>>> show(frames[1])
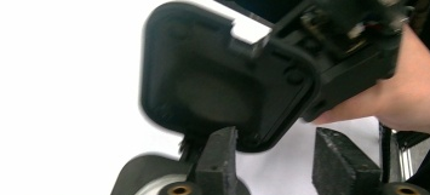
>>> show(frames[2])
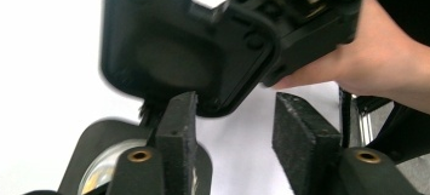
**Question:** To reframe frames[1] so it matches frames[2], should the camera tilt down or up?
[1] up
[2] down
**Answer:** [2] down

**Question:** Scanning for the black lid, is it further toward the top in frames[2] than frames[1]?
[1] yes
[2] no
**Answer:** [1] yes

